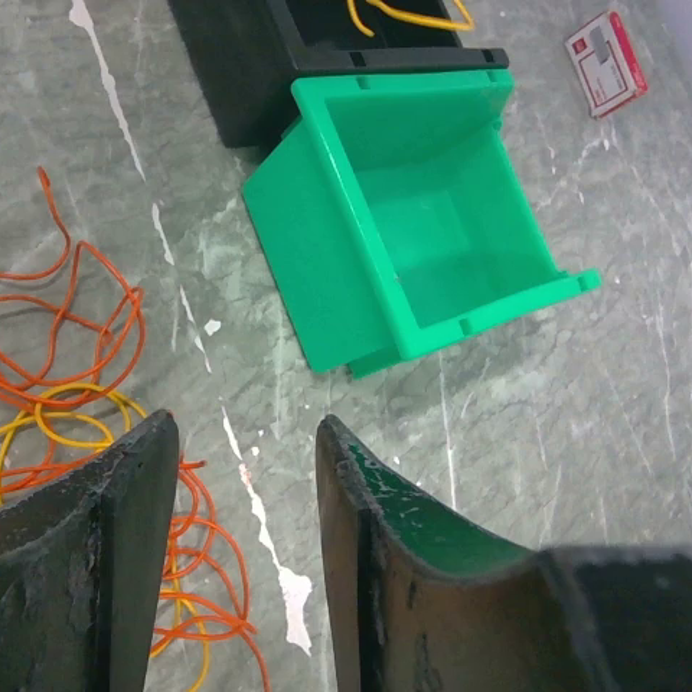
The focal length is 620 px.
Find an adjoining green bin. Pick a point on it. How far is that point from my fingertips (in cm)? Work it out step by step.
Where the fingertips would meet: pixel (245, 423), depth: about 14.9 cm
Adjoining green bin: pixel (410, 258), depth: about 35.8 cm
Ahead = object depth - fingertip depth = 35.8 - 14.9 = 20.9 cm
Right of the fingertips: about 8.6 cm
Down from the fingertips: about -7.0 cm
Straight-line distance = sqrt(ahead^2 + right^2 + down^2) = sqrt(20.9^2 + 8.6^2 + (-7.0)^2) = 23.7 cm
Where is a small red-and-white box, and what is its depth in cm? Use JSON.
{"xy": [601, 56], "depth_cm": 48.6}
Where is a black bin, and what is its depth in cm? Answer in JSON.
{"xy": [261, 42], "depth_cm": 25.8}
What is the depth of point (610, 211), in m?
0.48
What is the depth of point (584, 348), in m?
0.42
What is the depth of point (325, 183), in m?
0.25
